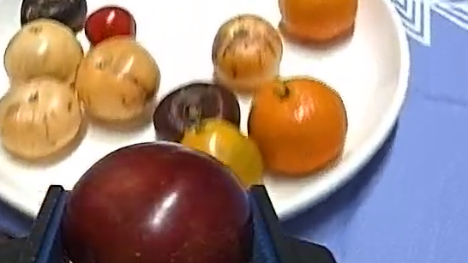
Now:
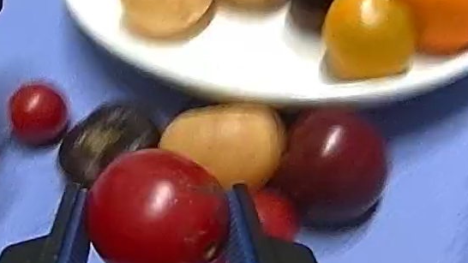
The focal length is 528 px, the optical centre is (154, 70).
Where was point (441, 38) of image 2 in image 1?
[292, 165]
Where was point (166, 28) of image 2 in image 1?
[36, 153]
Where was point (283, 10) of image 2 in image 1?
[149, 128]
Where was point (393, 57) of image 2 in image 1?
hidden
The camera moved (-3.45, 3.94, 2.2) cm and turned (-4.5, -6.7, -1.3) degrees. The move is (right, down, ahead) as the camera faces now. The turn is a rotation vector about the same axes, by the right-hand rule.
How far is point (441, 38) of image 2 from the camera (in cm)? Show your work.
Match in image 1: (292, 165)
Lens distortion: too large to triangulate
Estimated depth ≈ 19.6 cm
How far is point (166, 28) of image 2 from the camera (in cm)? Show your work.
Match in image 1: (36, 153)
Lens distortion: small
Corrected for the turn = (36, 153) rotated by (4.5, 6.7, 1.3) degrees = (99, 108)
Parallax in y = 108 - 28 = 80 px
Pixels from centre = 108 - 70 = 38 px
Depth = (focal length × move down - pixels from centre × move ahead) / parallax = (528 × 3.94 - 38 × 2.2) / 80 = (2080.32 - 83.6) / 80 = 1996.72 / 80 = 25.0 cm
